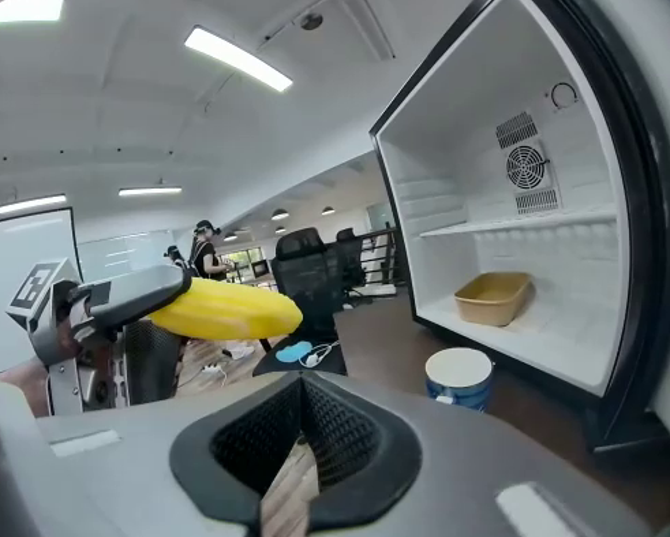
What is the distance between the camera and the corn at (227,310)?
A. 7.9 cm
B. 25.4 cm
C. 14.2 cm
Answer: C.
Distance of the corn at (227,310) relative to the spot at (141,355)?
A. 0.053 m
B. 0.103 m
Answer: B.
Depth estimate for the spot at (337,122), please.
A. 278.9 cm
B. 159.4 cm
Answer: A.
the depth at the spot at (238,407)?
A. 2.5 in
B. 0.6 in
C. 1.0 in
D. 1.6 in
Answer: A.
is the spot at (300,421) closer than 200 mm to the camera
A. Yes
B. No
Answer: A.
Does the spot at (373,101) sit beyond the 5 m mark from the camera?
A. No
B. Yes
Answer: A.
